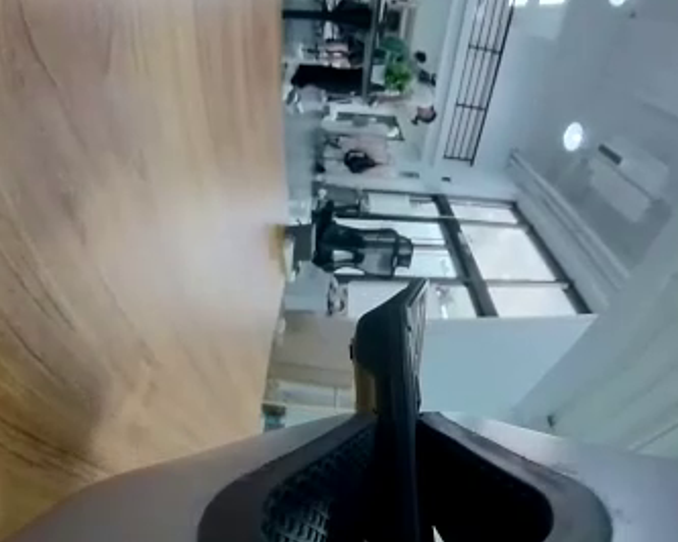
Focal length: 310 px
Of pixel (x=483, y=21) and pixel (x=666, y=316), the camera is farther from pixel (x=483, y=21).
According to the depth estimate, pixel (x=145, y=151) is 0.27 m from the camera.
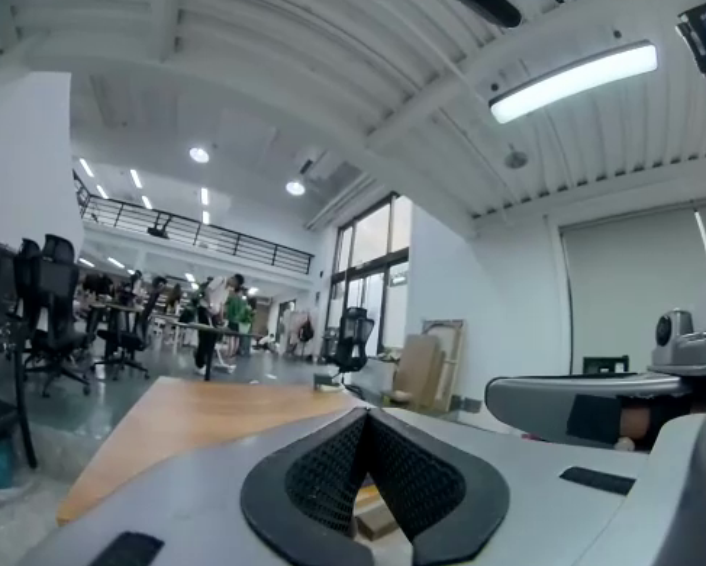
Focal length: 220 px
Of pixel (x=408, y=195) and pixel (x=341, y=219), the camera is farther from pixel (x=341, y=219).
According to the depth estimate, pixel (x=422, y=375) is 2.77 m from the camera.
